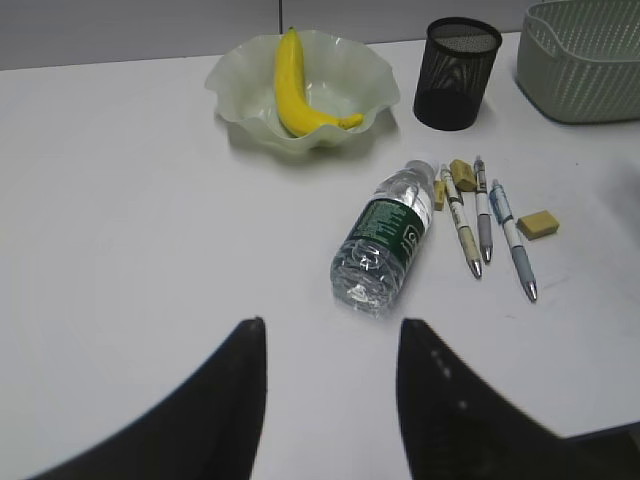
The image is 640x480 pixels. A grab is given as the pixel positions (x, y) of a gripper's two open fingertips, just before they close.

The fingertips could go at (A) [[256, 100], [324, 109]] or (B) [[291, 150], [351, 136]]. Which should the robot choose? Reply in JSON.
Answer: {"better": "A", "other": "slips"}

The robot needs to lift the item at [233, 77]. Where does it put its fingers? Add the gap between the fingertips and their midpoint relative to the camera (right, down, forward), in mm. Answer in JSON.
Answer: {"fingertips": [[267, 105], [313, 105]], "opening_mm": 55, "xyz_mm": [-35, -137, 581]}

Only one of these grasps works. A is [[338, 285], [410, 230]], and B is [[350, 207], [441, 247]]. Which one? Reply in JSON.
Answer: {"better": "B", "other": "finger_hits_object"}

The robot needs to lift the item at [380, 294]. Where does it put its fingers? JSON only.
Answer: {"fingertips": [[358, 206], [439, 235]]}

